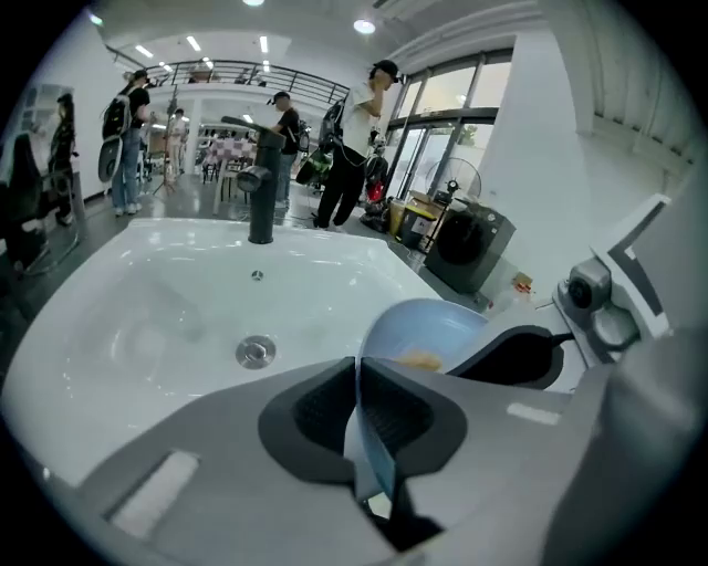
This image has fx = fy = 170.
Could you estimate how far the surface at (395, 238) is from the camera, in feet? -> Approx. 7.8 ft.
Calculate the distance from the surface at (392, 276) to the surface at (219, 295). Measure in feet. -> Approx. 0.9 ft.
Checking: how far is the surface at (379, 210) from my camera right now, in feet? -> Approx. 7.9 ft.
Is the surface at (392, 276) nearer the camera than the surface at (219, 295), or is it the reverse? -> The surface at (219, 295).
Please tell me the depth of the surface at (287, 129) as seen from the camera. Measure in feet. -> Approx. 4.8 ft.
what is distance of the surface at (415, 186) to the camera
Measure in feet. -> Approx. 9.9 ft.
